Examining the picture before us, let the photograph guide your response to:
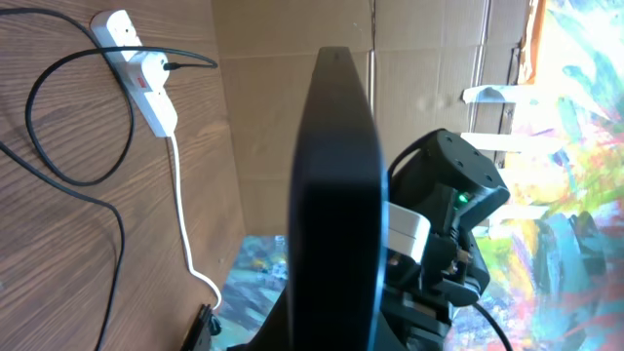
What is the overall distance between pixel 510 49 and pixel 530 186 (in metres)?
0.44

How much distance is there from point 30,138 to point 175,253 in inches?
13.44

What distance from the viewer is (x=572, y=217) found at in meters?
1.05

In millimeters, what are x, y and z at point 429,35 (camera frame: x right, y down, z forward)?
(315, -379, 852)

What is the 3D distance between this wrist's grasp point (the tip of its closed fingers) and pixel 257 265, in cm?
112.5

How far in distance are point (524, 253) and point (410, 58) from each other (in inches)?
31.27

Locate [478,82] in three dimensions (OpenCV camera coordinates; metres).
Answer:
(0.467, -0.264, 0.890)

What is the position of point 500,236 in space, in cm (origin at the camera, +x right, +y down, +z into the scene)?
(64.4, 20.8, 107.9)

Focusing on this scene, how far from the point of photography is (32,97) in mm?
297

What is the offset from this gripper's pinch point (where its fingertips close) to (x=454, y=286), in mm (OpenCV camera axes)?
(117, 57, 163)

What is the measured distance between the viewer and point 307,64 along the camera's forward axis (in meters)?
0.89

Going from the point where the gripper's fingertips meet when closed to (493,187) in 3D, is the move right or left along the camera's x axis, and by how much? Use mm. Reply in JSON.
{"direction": "right", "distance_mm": 126}

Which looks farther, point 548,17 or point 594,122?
point 594,122

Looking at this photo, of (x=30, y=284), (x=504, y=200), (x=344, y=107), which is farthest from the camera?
(x=30, y=284)

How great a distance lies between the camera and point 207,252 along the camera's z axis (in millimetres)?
762

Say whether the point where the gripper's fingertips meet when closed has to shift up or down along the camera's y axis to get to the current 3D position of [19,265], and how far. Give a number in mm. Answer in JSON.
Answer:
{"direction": "down", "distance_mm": 54}

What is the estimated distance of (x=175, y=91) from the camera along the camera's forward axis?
636mm

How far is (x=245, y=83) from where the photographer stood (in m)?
0.92

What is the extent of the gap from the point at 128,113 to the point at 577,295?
153.7cm

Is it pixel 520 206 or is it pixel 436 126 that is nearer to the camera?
pixel 436 126

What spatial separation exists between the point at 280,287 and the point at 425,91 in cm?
84.9

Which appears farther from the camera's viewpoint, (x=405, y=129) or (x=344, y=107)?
(x=405, y=129)

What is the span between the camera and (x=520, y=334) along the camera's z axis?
48.74 inches

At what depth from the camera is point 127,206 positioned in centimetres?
47.1

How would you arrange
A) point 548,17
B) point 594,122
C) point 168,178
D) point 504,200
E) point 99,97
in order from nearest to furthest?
point 504,200, point 99,97, point 168,178, point 548,17, point 594,122

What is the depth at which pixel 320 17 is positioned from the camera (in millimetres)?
847

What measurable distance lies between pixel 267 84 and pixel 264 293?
2.534 feet
